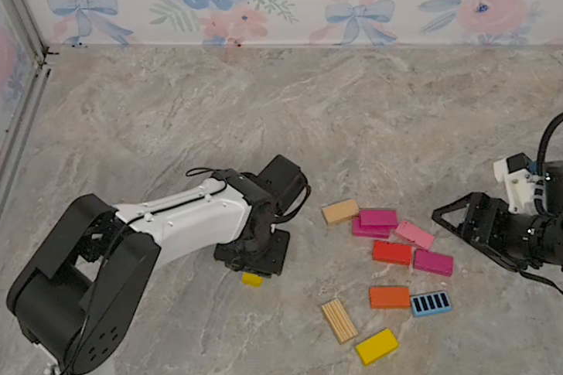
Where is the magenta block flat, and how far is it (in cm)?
(425, 259), 93.5 cm
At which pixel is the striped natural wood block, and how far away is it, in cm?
(341, 324), 86.1 cm
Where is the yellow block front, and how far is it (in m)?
(385, 342), 0.852 m
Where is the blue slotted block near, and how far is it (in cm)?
(437, 302), 88.3 cm
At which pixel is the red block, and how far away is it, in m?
(387, 251), 0.946 m
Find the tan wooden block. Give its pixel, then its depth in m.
(337, 212), 0.986 m
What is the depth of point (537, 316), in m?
0.88
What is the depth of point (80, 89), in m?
1.17
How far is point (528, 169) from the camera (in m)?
0.78
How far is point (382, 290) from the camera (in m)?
0.91
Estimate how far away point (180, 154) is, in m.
1.07
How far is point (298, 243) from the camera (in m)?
0.96
